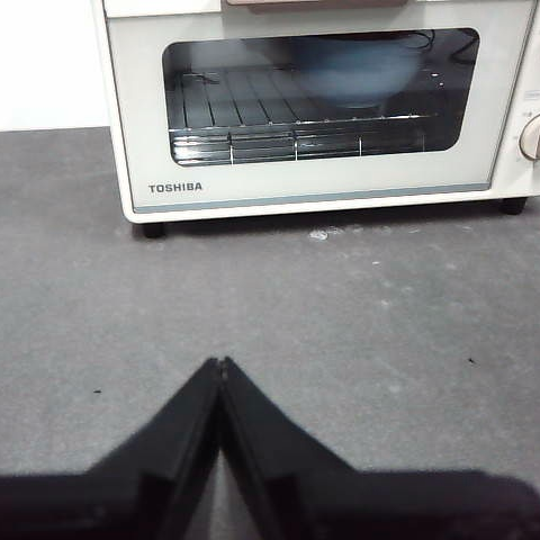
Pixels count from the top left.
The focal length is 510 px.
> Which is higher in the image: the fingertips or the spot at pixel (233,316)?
the spot at pixel (233,316)
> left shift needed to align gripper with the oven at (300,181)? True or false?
false
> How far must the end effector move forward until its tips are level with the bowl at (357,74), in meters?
0.283 meters
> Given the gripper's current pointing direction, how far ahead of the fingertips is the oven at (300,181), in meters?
0.298 meters
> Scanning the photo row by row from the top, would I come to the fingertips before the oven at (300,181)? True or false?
false
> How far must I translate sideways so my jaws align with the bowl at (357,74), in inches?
right by 3.8 inches
